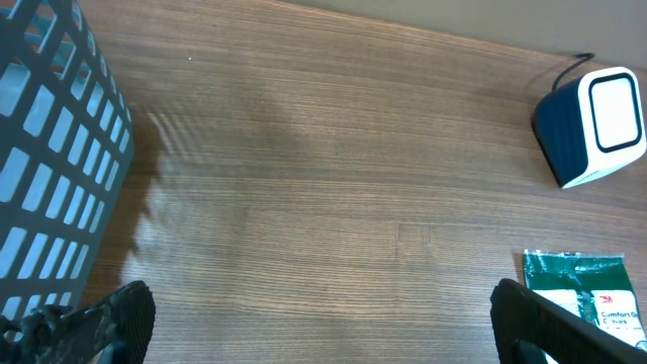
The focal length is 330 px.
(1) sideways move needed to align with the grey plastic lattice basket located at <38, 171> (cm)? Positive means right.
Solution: -17.2
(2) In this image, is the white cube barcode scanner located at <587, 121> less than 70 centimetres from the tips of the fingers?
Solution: Yes
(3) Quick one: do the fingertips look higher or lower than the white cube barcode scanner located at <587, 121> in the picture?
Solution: Lower
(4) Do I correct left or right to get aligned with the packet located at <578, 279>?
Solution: right
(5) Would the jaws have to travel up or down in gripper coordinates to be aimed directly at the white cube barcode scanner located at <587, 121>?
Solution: down
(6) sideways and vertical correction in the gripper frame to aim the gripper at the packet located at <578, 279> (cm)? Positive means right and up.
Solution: (29.0, -19.0)
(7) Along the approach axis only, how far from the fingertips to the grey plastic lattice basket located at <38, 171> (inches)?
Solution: 4.2
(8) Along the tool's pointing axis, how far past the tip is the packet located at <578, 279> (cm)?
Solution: 21.4
